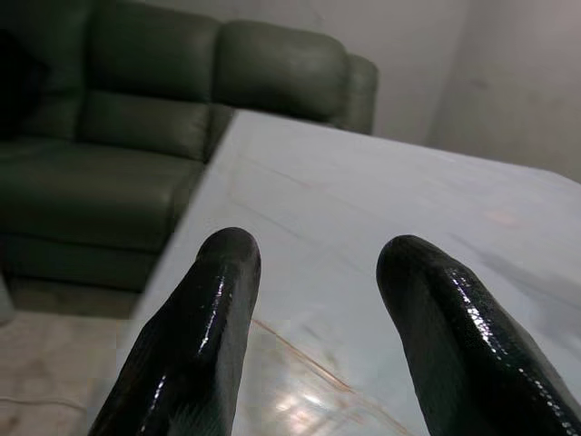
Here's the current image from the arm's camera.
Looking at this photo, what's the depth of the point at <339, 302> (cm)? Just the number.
26.4
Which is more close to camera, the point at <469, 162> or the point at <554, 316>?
point at <554, 316>
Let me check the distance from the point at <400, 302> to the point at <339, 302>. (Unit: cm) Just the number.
17.7
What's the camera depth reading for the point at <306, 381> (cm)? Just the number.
19.9
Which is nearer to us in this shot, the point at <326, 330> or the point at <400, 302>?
point at <400, 302>
